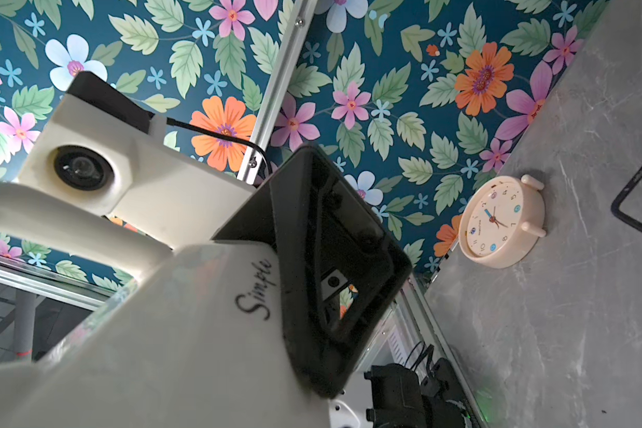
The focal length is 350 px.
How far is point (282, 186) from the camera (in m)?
0.129
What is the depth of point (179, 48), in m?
0.544
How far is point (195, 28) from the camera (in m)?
0.533
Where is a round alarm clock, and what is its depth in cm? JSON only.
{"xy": [501, 223], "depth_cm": 50.0}
